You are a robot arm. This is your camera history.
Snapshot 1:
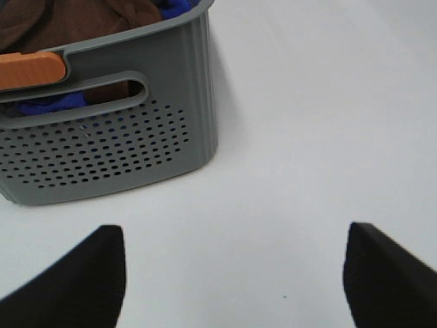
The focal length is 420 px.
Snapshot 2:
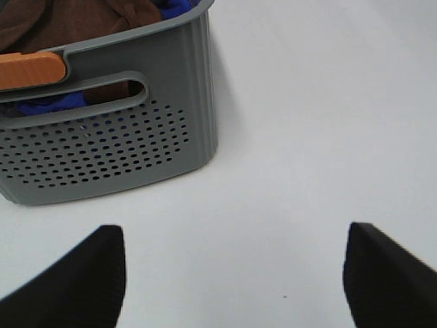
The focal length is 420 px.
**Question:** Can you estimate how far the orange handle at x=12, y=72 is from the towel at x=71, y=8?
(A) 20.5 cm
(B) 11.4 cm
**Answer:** A

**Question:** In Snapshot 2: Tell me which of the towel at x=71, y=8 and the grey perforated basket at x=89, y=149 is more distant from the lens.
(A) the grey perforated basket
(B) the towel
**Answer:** B

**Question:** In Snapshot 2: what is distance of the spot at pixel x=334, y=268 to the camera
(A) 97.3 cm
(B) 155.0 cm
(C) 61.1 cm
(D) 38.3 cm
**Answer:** D

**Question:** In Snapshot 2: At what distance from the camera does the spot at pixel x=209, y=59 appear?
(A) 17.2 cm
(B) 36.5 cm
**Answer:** B

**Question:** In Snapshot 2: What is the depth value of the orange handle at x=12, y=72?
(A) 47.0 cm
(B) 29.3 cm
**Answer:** B

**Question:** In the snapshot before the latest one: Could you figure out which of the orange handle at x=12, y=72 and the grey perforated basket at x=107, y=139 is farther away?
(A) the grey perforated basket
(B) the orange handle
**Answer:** A

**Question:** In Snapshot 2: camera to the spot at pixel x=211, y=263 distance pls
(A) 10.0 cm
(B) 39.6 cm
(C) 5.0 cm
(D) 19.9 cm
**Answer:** B

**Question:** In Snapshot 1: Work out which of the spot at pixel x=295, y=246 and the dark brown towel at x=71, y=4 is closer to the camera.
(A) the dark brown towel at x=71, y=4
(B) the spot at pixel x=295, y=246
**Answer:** B

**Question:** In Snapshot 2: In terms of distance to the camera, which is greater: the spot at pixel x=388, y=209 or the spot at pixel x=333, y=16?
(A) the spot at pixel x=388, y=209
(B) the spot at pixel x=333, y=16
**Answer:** B

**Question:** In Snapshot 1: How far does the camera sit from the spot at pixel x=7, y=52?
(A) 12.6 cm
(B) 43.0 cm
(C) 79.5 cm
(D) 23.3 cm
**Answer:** B

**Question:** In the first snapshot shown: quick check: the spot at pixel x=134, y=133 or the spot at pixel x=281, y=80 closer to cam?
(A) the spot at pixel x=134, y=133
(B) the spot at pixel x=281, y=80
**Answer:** A

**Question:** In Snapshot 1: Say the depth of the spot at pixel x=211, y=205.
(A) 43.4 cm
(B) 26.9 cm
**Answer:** A

